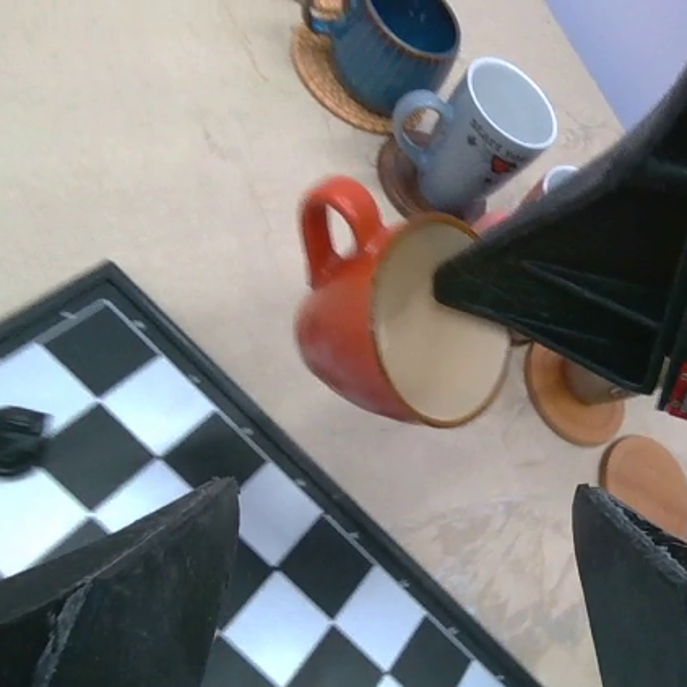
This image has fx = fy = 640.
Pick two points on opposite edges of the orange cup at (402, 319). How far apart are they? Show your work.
Real span ≈ 5.8 cm
Edge pixels: (398, 419), (407, 222)
Apparent span = √((407 - 398)² + (419 - 222)²) = 197 px
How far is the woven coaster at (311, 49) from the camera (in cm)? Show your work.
Real span ≈ 9.1 cm
Edge pixels: (293, 31), (371, 132)
Apparent span = √((371 - 293)² + (132 - 31)²) = 128 px
Depth = focal length × real span / apparent span = 640 × 9.1 / 128 = 45.5 cm
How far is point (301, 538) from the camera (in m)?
0.30
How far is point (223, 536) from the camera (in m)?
0.14
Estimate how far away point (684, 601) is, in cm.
8.4
